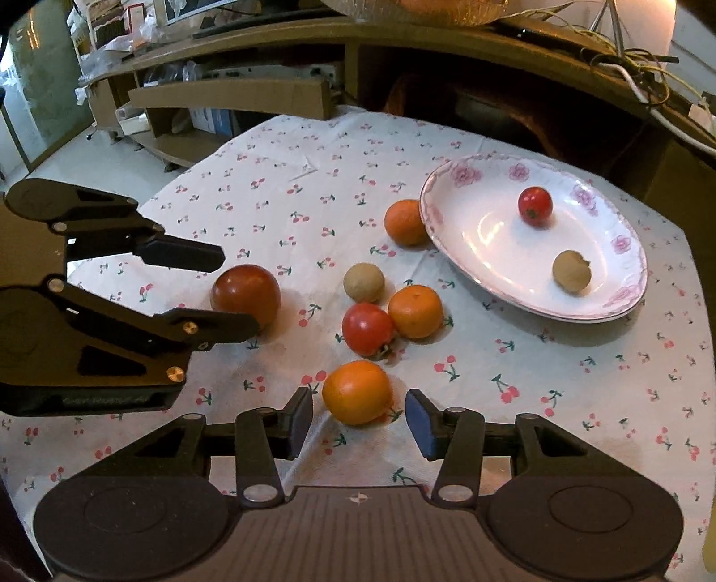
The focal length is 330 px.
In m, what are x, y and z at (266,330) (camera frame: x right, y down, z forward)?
(-0.060, 0.010, 0.204)

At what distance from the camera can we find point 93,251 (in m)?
0.125

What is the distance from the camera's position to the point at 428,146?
330 mm

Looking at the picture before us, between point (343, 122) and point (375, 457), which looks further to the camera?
point (343, 122)

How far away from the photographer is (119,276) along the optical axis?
23.6cm

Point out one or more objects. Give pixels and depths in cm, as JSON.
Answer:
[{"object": "white floral plate", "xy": [487, 265], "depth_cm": 22.0}, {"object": "large dark red tomato", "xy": [245, 295], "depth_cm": 17.9}, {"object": "tan fruit", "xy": [572, 271], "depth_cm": 18.6}, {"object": "small red fruit", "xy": [535, 206], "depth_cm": 22.4}]

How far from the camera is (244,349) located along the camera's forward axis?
0.646ft

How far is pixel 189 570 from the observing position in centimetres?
3.3

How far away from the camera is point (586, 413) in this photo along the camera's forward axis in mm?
157

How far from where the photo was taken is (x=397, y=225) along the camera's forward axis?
0.226m

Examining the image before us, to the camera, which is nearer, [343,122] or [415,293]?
[415,293]

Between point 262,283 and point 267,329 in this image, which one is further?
point 267,329

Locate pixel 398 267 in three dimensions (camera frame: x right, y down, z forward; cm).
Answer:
(2.6, -3.3, 23.0)

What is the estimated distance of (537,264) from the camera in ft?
0.717

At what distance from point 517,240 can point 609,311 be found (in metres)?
0.096

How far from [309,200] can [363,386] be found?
0.191 metres

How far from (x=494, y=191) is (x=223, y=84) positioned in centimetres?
47.4

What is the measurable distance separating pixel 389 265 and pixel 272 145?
0.234m
